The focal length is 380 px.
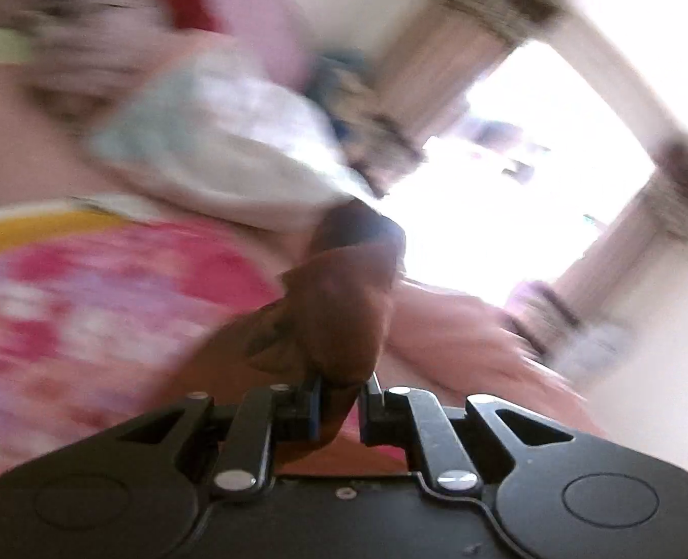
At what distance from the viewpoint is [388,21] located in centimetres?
222.5

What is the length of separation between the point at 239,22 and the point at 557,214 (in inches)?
106.18

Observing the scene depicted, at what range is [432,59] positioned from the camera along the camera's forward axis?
2.077 m

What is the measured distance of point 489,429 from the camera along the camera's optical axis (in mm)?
77

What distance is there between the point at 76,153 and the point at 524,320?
2.595 meters

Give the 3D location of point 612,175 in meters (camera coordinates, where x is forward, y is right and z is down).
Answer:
(2.445, 2.188, -0.847)

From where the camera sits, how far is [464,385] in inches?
27.79

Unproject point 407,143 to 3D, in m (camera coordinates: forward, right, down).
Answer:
(2.151, 0.380, -0.815)

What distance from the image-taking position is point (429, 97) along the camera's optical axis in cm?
211.2

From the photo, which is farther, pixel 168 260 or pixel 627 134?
pixel 627 134

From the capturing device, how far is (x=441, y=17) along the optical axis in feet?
6.791

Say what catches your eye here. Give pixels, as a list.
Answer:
- brown jacket (324, 314)

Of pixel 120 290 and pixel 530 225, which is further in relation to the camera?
pixel 530 225

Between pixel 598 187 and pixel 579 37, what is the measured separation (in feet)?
4.054

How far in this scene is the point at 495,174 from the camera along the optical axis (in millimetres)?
2833

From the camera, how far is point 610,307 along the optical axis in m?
2.242

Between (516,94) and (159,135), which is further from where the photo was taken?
(516,94)

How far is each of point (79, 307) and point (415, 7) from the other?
2817 millimetres
